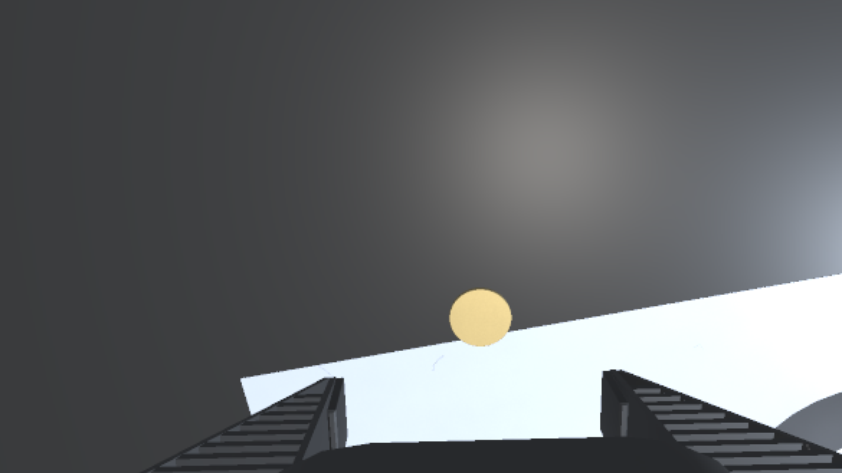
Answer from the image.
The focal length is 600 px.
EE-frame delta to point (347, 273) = 42 millimetres left / 7 millimetres up / 75 millimetres forward.
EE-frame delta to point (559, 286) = 38 millimetres right / 3 millimetres up / 71 millimetres forward.
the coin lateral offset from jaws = 8 millimetres right.
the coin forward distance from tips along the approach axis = 70 millimetres.
